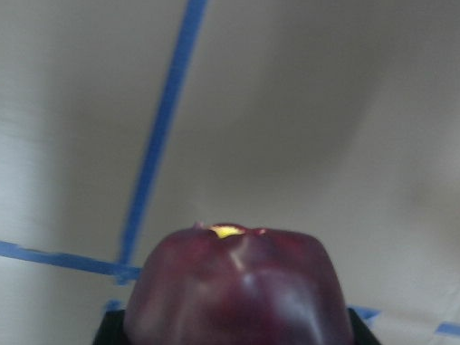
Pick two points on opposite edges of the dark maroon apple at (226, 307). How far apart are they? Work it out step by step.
Physical size ≈ 7.5 cm
Edges: (127, 307), (345, 307)
Size in pixels = 345 - 127 = 218 px
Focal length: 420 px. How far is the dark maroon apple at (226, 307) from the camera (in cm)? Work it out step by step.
Depth = focal length · physical size / size in pixels = 420 · 7.5 / 218 = 14.4 cm
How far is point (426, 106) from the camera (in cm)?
25.6
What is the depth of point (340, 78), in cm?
24.5
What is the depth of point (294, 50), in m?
0.236
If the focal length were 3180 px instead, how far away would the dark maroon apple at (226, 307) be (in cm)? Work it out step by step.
Depth = focal length · physical size / size in pixels = 3180 · 7.5 / 218 = 109.4 cm
